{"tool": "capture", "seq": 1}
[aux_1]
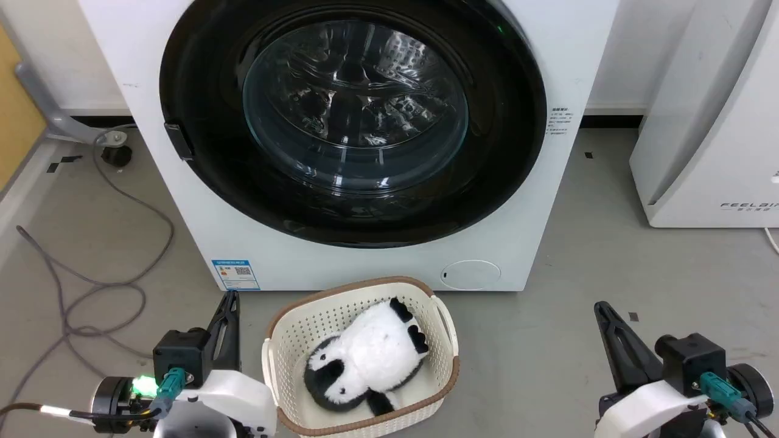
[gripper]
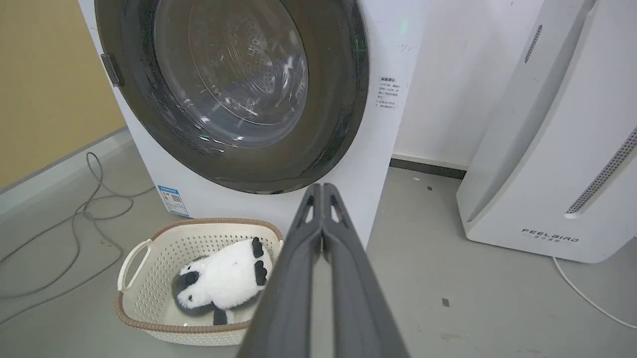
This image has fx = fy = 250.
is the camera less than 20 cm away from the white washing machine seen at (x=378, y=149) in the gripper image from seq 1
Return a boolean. False
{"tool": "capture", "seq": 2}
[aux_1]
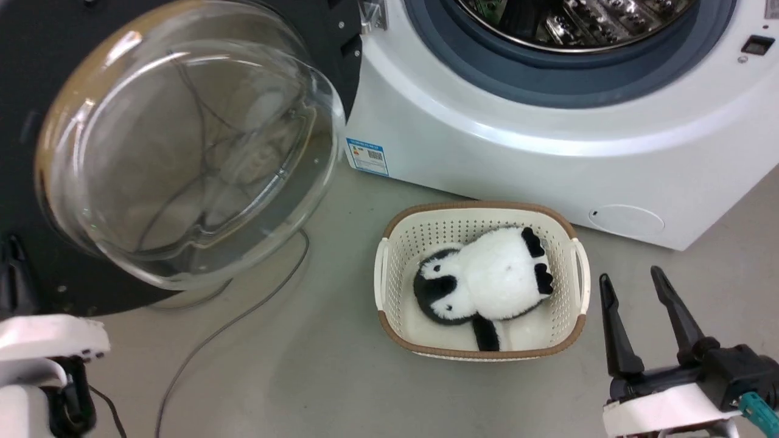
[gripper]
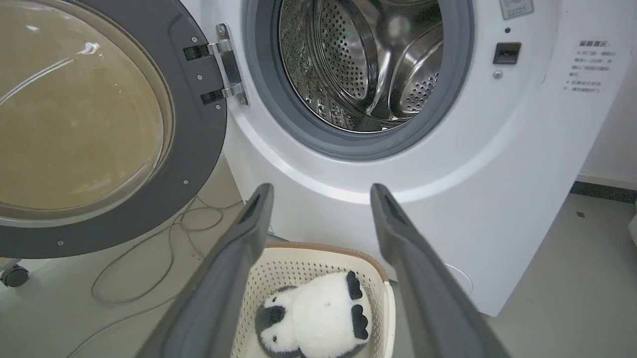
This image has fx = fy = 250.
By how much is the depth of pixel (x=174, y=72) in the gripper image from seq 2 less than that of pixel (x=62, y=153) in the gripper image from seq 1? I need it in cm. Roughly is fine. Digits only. 52
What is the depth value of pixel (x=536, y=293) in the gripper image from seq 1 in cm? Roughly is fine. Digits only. 61
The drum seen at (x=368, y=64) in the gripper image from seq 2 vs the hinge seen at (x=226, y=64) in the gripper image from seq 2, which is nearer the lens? hinge
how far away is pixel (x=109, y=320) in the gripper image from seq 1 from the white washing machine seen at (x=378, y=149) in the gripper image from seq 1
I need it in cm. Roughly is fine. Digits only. 70
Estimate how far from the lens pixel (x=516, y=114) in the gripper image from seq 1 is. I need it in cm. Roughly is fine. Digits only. 56
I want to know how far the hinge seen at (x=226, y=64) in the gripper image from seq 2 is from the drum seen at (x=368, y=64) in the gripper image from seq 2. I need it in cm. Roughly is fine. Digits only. 42
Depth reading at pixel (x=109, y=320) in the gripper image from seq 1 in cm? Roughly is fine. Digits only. 53
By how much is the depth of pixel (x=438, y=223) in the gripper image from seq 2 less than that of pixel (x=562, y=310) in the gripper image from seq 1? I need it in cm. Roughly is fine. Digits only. 18
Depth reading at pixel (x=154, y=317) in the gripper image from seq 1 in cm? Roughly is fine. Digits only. 50
